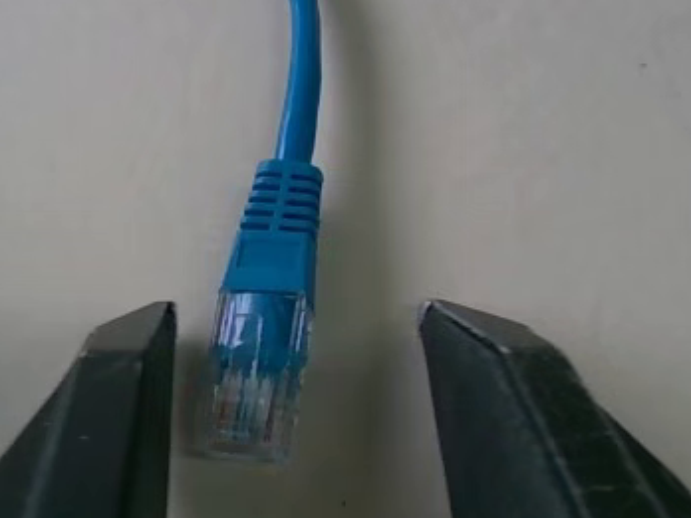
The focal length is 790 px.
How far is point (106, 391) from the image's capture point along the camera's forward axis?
0.07m

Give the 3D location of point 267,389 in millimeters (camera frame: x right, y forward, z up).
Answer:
(-9, 92, -16)

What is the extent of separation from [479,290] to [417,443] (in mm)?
23

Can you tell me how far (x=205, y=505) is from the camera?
0.10 m

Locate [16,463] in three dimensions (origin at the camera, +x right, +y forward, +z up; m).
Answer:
(-0.029, 0.066, -0.018)

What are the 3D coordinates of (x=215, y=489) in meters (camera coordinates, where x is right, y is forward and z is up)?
(-0.016, 0.096, -0.029)

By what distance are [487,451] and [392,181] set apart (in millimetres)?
45

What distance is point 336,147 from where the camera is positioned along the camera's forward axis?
0.12 m

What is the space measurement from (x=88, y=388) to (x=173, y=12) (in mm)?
71

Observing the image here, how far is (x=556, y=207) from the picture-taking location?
115mm

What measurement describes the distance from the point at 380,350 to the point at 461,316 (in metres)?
0.01

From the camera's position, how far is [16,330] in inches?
4.05

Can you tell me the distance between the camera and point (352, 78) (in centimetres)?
11.9

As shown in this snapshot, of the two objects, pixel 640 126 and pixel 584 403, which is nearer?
pixel 584 403

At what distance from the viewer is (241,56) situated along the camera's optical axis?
11.9 cm

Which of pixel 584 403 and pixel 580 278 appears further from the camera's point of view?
pixel 580 278

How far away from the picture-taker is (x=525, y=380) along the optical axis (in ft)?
0.26

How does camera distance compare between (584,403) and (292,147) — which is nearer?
(584,403)

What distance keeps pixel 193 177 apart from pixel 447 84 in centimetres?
4.0

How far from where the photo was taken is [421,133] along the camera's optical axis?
11.7cm
